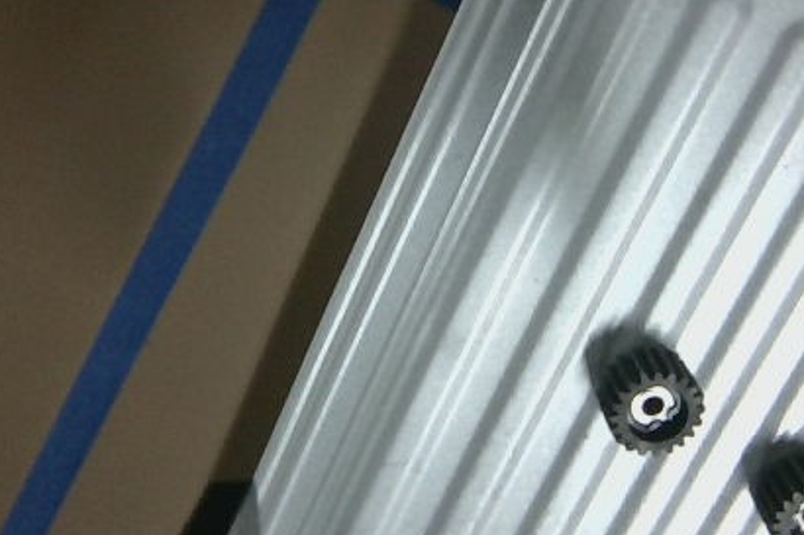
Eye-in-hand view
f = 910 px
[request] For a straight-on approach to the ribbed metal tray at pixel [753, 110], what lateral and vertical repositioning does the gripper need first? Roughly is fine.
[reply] Lining the jaws up with the ribbed metal tray requires a translation of 2 in right and 3 in up.
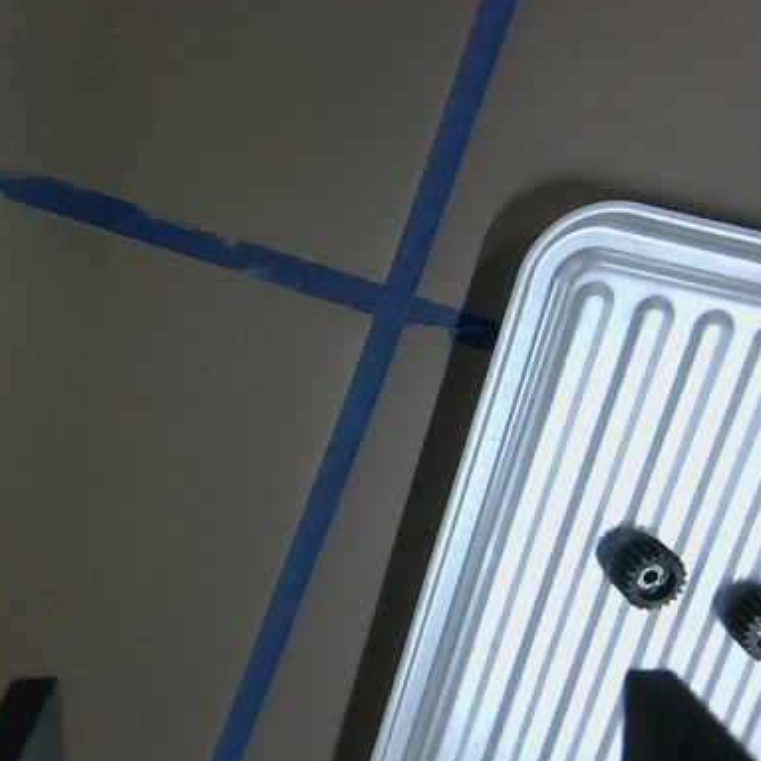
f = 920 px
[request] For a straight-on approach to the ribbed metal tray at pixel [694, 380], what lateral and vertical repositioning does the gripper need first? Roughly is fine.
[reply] Lining the jaws up with the ribbed metal tray requires a translation of 5 in right and 2 in up.
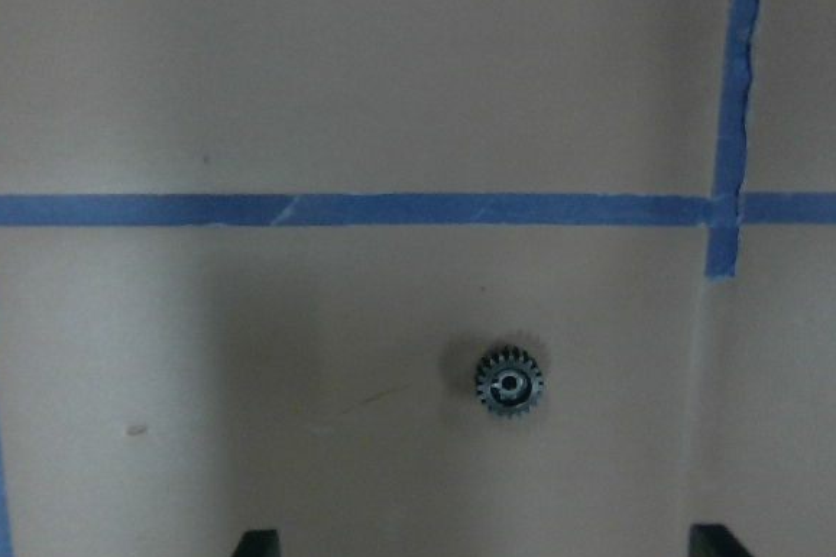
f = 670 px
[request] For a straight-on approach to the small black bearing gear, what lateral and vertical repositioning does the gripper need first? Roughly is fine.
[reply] Lining the jaws up with the small black bearing gear requires a translation of 0 in right and 1 in up.
